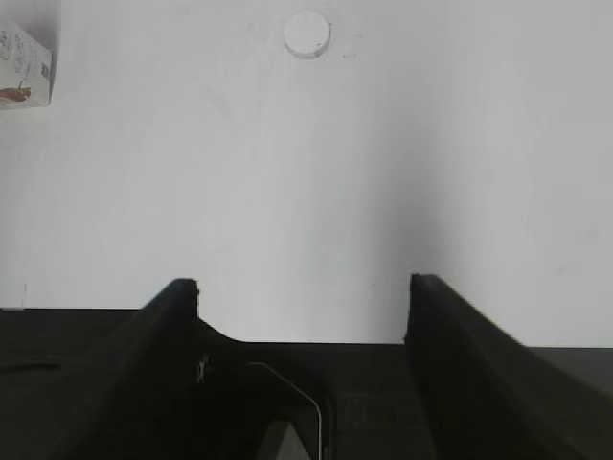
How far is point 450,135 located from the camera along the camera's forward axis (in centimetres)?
37.5

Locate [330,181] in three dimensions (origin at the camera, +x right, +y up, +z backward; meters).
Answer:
(0.018, 0.025, -0.379)

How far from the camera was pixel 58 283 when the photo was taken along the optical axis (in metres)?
0.390

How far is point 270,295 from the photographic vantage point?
1.215 feet

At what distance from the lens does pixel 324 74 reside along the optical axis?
0.394 metres

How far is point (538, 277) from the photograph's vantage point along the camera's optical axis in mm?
353

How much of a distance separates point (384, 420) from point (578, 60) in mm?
665

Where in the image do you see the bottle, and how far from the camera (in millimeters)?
(23, 68), 375 millimeters

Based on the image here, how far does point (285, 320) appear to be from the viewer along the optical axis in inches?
14.42

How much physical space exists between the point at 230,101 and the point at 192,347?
31.5 cm

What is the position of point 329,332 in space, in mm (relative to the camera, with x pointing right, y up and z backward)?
(16, -92, -362)

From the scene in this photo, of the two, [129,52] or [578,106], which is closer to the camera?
[578,106]

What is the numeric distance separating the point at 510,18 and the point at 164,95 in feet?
0.963

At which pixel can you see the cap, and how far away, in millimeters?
[307, 34], 398 millimeters

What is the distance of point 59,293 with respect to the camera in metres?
0.389

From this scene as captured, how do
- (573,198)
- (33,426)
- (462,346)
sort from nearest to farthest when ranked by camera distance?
(33,426), (462,346), (573,198)

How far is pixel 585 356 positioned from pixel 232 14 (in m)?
0.390

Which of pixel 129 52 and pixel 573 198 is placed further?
pixel 129 52

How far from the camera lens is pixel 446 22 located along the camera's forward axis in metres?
0.388
